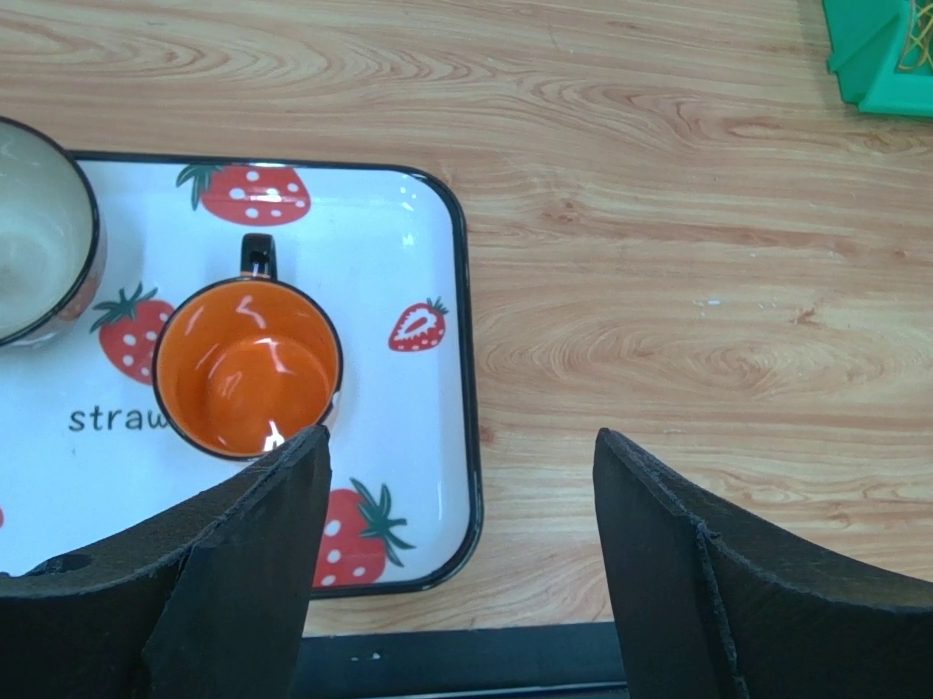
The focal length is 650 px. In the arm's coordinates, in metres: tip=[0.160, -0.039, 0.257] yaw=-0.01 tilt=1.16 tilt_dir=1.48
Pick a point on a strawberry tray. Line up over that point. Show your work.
Strawberry tray: pixel (418, 225)
Going straight down, the gripper lands at: (387, 509)
Offset right in the image ≈ 0.013 m
Offset up in the image ≈ 0.183 m
Image right, in the arm's axes = (cos(yaw), sin(yaw)) = (cos(-0.01), sin(-0.01)) = (1.000, -0.010)
Image up, in the arm's axes = (-sin(yaw), cos(yaw)) = (0.010, 1.000)
Move = offset right × image right + offset up × image up = 0.013 × (1.000, -0.010) + 0.183 × (0.010, 1.000) = (0.015, 0.183) m
New position = tip + move = (0.160, -0.039) + (0.015, 0.183) = (0.175, 0.144) m
Distance to move = √(0.015² + 0.183²) = 0.184 m
Already lined up (within 0.02 m)? 0.184 ≥ 0.02, so no
